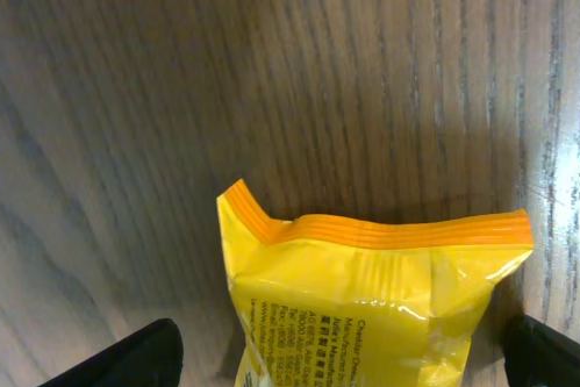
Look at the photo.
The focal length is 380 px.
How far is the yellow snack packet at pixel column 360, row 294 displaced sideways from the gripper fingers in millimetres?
Right by 4 mm.

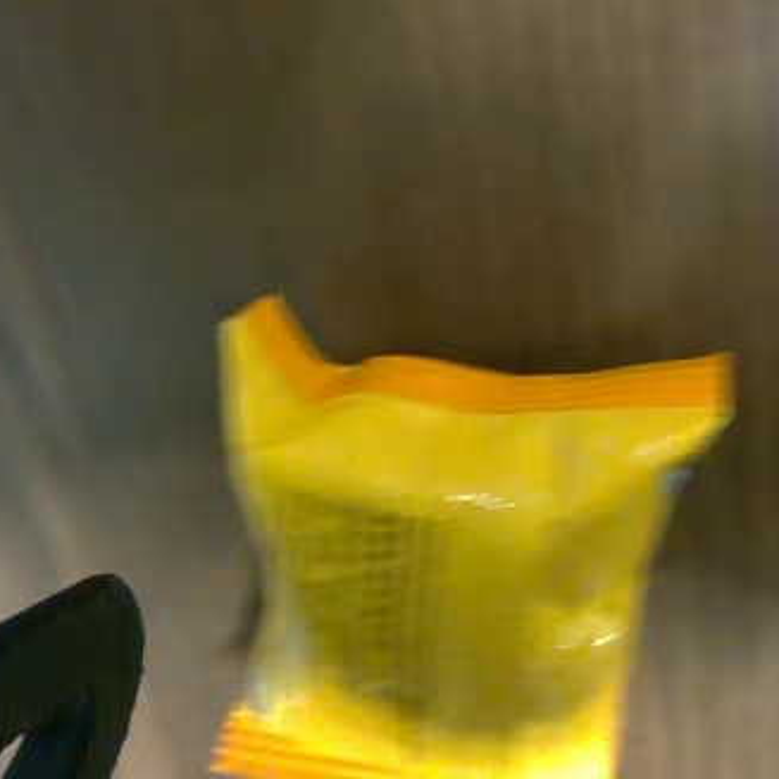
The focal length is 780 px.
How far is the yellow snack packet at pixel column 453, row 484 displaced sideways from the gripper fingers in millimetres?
Left by 6 mm.

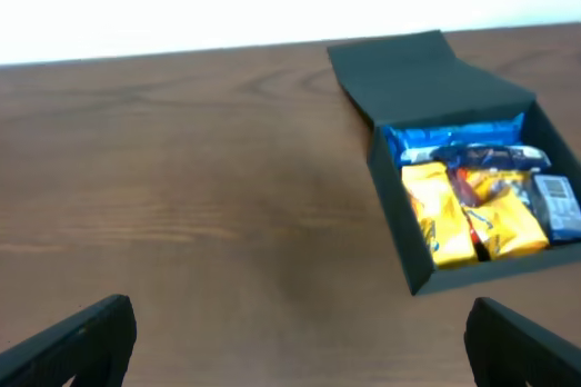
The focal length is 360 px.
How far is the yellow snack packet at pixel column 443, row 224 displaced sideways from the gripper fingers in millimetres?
Right by 145 mm.

